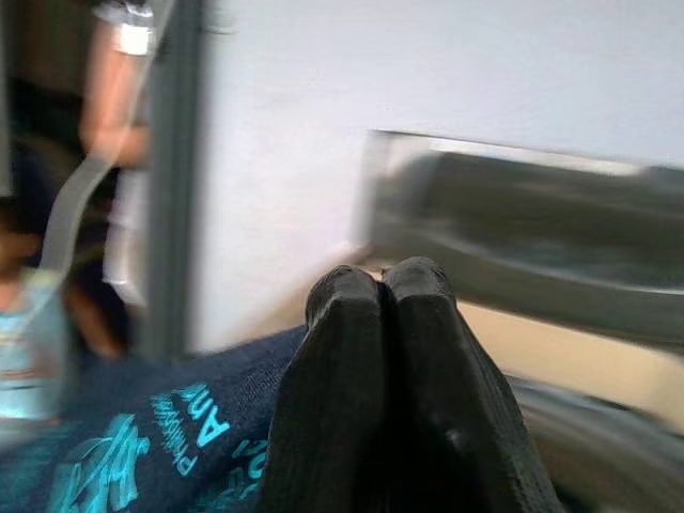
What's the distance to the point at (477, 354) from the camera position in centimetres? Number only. 6.4
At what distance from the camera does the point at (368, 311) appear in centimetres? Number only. 6.9
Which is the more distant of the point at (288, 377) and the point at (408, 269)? point at (408, 269)
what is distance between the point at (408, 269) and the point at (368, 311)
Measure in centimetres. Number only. 2.4
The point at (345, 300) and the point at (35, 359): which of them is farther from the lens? point at (35, 359)
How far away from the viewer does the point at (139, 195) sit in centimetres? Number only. 77.2
